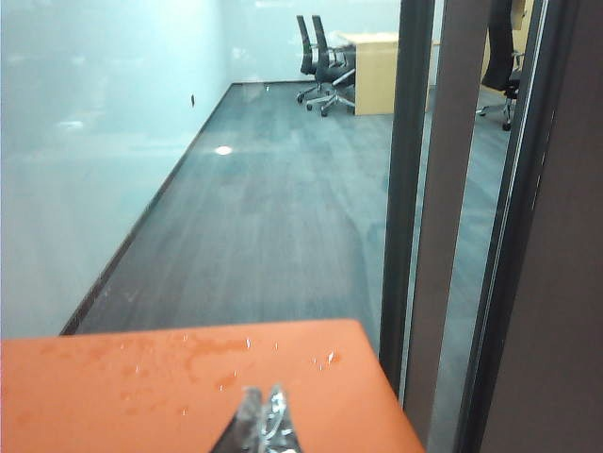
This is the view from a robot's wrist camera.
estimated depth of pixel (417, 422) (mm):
518
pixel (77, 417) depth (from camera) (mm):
386
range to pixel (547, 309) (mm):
454
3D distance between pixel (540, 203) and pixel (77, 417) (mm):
484
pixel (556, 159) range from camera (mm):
410
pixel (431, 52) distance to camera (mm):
440
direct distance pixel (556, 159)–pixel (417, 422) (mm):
334
